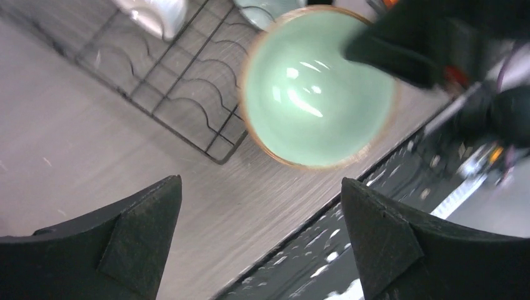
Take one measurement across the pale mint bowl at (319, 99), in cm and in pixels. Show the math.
Physical span ≈ 12.0 cm
Opposite edges: (279, 18), (349, 162)
Apparent span = sqrt((349 - 279)^2 + (162 - 18)^2) = 160 px
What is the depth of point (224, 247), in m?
0.38
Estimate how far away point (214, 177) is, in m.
0.39
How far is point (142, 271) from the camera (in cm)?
10.2
